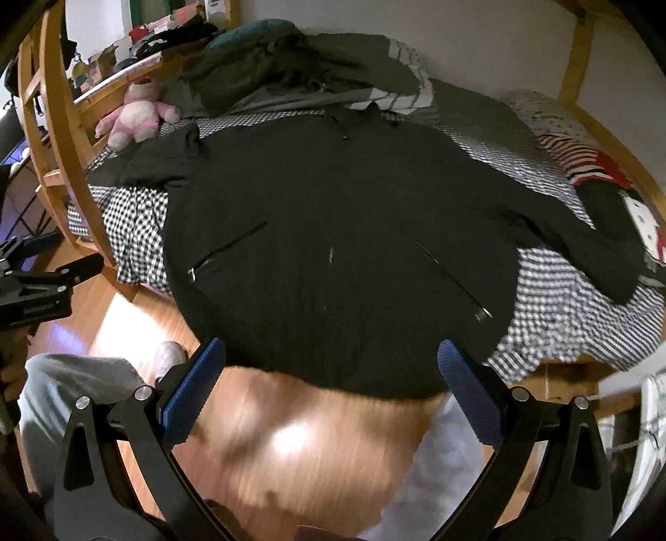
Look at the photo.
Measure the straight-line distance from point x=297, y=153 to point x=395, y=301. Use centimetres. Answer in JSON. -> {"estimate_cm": 31.0}
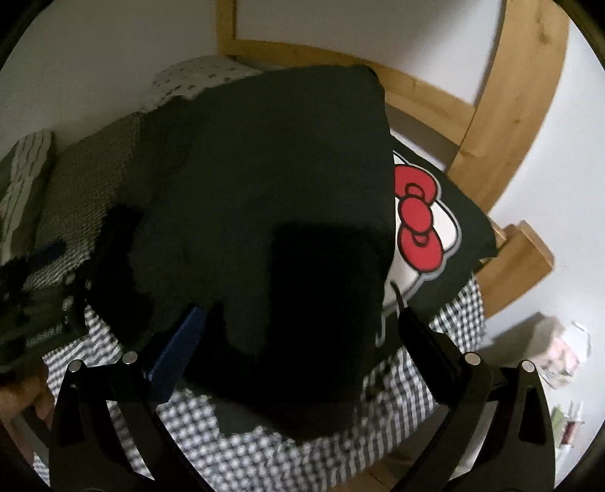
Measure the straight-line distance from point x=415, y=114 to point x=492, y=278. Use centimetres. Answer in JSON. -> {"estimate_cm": 31.1}
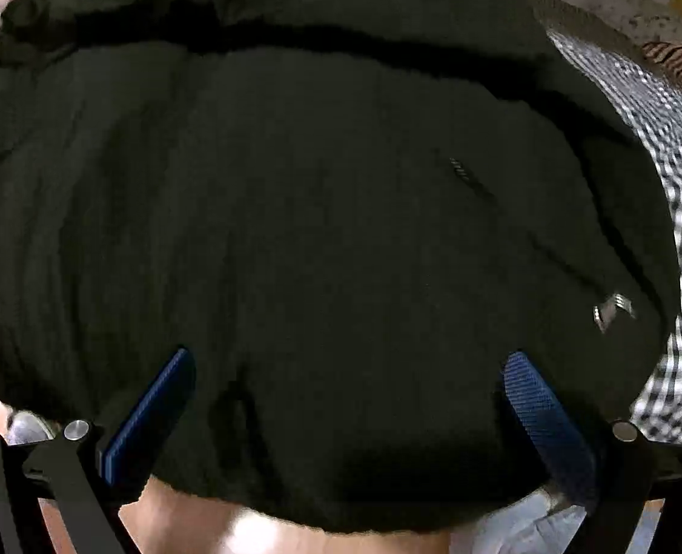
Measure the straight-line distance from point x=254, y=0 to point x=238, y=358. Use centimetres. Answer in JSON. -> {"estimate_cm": 21.9}
